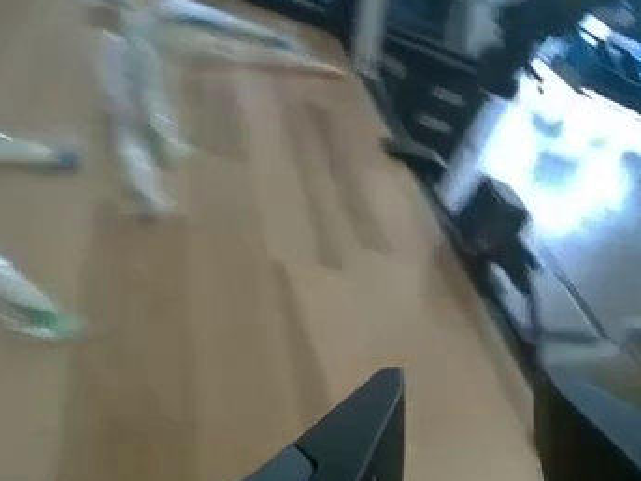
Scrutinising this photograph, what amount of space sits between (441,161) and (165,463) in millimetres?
375

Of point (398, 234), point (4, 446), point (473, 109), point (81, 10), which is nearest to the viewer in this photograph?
point (4, 446)

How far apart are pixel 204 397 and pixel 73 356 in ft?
0.168

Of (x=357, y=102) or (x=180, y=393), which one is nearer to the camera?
(x=180, y=393)

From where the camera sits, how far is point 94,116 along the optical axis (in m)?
0.395

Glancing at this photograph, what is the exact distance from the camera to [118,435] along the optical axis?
0.741ft

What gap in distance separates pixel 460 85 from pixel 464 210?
436 millimetres

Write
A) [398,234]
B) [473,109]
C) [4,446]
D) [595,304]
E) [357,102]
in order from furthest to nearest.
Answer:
[595,304] → [473,109] → [357,102] → [398,234] → [4,446]

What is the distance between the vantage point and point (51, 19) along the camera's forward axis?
48.2 cm

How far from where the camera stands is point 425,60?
78.7 centimetres

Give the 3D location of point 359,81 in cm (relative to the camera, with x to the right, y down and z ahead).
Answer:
(4.3, -16.6, 64.8)

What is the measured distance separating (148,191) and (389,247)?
149 millimetres

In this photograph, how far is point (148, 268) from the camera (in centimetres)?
30.2

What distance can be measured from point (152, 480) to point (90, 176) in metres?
0.184

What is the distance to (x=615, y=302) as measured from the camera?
7.627ft

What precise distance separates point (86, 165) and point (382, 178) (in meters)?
0.215

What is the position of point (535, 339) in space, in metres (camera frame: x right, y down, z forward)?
(0.137, 0.063, 0.367)

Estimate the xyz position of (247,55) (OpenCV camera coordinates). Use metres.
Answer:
(-0.063, -0.167, 0.576)

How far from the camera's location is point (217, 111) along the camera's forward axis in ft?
1.523

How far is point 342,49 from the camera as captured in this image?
712 mm

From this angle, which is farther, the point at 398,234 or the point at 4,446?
the point at 398,234

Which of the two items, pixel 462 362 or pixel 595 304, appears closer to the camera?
pixel 462 362

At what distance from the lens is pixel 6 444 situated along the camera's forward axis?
21.1cm
